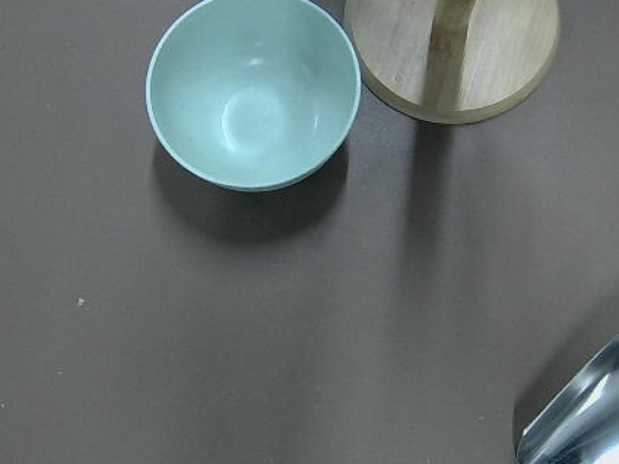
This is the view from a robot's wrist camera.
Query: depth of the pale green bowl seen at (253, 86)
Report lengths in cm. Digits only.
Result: 47.4
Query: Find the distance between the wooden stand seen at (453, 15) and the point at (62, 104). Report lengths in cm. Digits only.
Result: 27.9
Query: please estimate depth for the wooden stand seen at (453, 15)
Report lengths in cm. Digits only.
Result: 45.5
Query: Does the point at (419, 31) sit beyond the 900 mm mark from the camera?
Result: Nope
